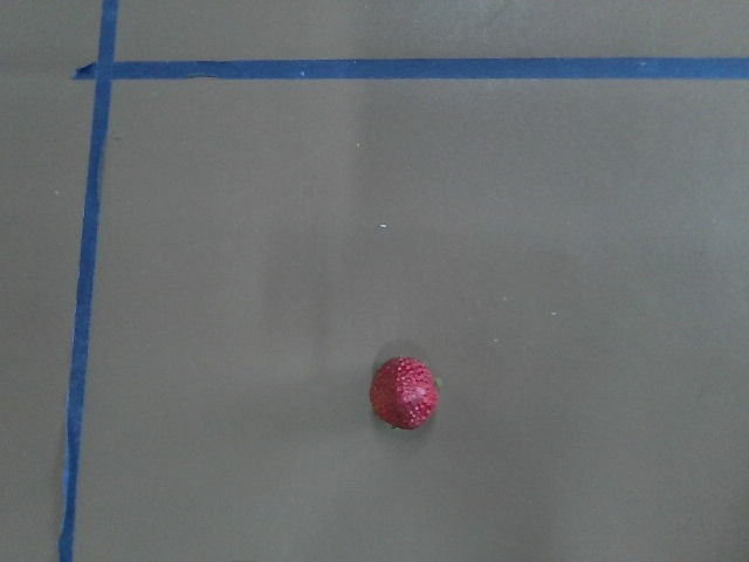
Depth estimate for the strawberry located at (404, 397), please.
I'd estimate 0.234 meters.
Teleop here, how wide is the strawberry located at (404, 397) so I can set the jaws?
That'd be about 0.030 meters.
